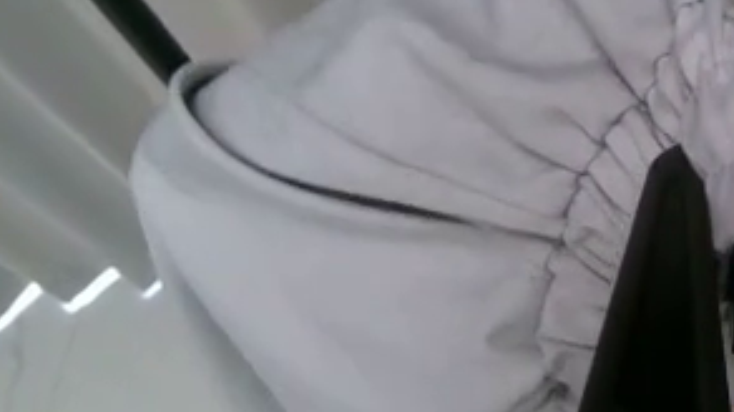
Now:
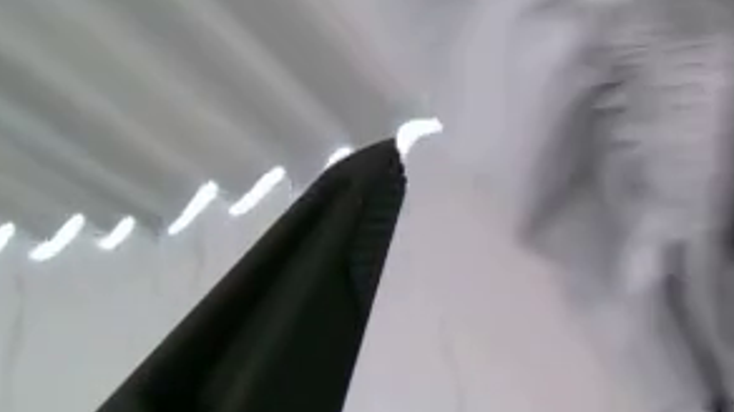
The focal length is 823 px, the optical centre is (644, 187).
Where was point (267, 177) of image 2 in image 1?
[104, 275]
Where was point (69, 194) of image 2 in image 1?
out of view
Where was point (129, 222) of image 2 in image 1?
out of view
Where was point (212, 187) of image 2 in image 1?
[40, 286]
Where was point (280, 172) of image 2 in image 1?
[119, 270]
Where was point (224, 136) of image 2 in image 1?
[56, 234]
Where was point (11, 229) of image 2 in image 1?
out of view
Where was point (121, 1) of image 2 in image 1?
out of view
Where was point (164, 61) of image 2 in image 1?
out of view
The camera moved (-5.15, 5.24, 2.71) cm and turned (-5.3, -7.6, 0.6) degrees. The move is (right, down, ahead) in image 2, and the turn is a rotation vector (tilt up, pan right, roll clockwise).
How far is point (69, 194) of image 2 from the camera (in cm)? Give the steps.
Match in image 1: out of view, so can't triangulate
Estimated depth ≈ 169.0 cm
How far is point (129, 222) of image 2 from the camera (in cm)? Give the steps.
Match in image 1: out of view, so can't triangulate
Estimated depth ≈ 178.5 cm
